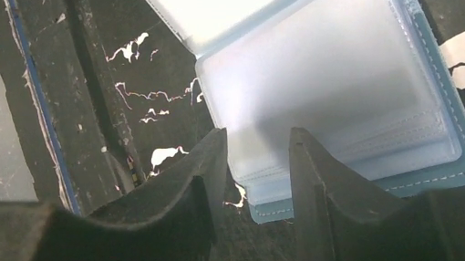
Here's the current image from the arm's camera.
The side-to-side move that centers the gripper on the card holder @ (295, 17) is 15 mm right.
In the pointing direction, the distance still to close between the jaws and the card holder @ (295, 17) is 40 mm.
